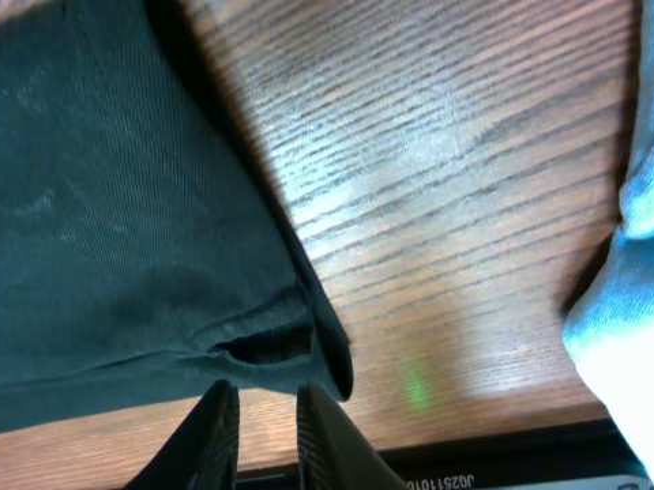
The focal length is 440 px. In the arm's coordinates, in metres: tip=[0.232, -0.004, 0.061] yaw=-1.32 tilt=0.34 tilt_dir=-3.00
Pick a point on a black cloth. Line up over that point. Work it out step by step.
Black cloth: pixel (74, 276)
Going straight down, the gripper lands at: (274, 226)
Gap right in the image ≈ -0.070 m
Gap up in the image ≈ -0.026 m
Image right, in the arm's axes = (cos(yaw), sin(yaw)) = (cos(-1.32), sin(-1.32)) = (0.248, -0.969)
Image up, in the arm's axes = (-sin(yaw), cos(yaw)) = (0.969, 0.248)
Move = gap right * image right + gap up * image up = -0.070 * (0.248, -0.969) + (-0.026) * (0.969, 0.248) = (-0.043, 0.061) m
Target = tip + move = (0.232, -0.004) + (-0.043, 0.061) = (0.189, 0.057) m
Length of the move = sqrt((-0.043)^2 + 0.061^2) = 0.075 m
Lined up already (within 0.02 m)? 0.075 >= 0.02, so no
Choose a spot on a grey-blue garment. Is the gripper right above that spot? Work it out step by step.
Grey-blue garment: pixel (634, 334)
Going straight down, the gripper lands at: (274, 226)
Gap right in the image ≈ 0.114 m
Gap up in the image ≈ -0.025 m
Image right, in the arm's axes = (cos(yaw), sin(yaw)) = (cos(-1.32), sin(-1.32)) = (0.248, -0.969)
Image up, in the arm's axes = (-sin(yaw), cos(yaw)) = (0.969, 0.248)
Move = gap right * image right + gap up * image up = 0.114 * (0.248, -0.969) + (-0.025) * (0.969, 0.248) = (0.004, -0.117) m
Target = tip + move = (0.232, -0.004) + (0.004, -0.117) = (0.236, -0.121) m
Length of the move = sqrt(0.004^2 + (-0.117)^2) = 0.117 m
Lined up (within 0.02 m)? 0.117 >= 0.02, so no
